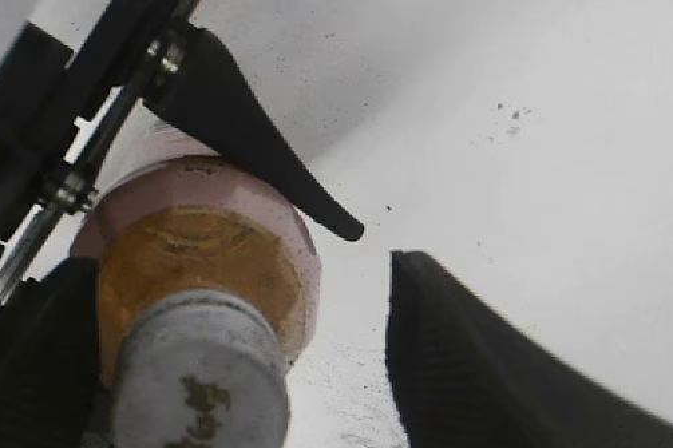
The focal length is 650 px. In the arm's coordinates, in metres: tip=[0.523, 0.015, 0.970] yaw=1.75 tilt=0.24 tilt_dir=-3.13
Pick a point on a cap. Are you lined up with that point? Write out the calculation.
Cap: at (202, 407)
Going straight down, the gripper lands at: (248, 305)
Gap right in the image ≈ -0.009 m
Gap up in the image ≈ -0.004 m
Image right, in the arm's axes = (cos(yaw), sin(yaw)) = (cos(1.75), sin(1.75)) = (-0.178, 0.984)
Image up, in the arm's axes = (-sin(yaw), cos(yaw)) = (-0.984, -0.178)
Move = gap right × image right + gap up × image up = -0.009 × (-0.178, 0.984) + (-0.004) × (-0.984, -0.178) = (0.006, -0.008) m
Target = tip + move = (0.523, 0.015) + (0.006, -0.008) = (0.529, 0.007) m
Distance to move = √(0.006² + (-0.008)²) = 0.010 m
Lined up (within 0.02 m)? 0.010 < 0.02, so yes
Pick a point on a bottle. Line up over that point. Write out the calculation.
Bottle: at (208, 258)
Going straight down, the gripper lands at: (248, 305)
Gap right in the image ≈ -0.008 m
Gap up in the image ≈ 0.006 m
Image right, in the arm's axes = (cos(yaw), sin(yaw)) = (cos(1.75), sin(1.75)) = (-0.178, 0.984)
Image up, in the arm's axes = (-sin(yaw), cos(yaw)) = (-0.984, -0.178)
Move = gap right × image right + gap up × image up = -0.008 × (-0.178, 0.984) + 0.006 × (-0.984, -0.178) = (-0.004, -0.009) m
Target = tip + move = (0.523, 0.015) + (-0.004, -0.009) = (0.519, 0.006) m
Distance to move = √((-0.004)² + (-0.009)²) = 0.010 m
Lined up before the move (within 0.02 m)? 0.010 < 0.02, so yes
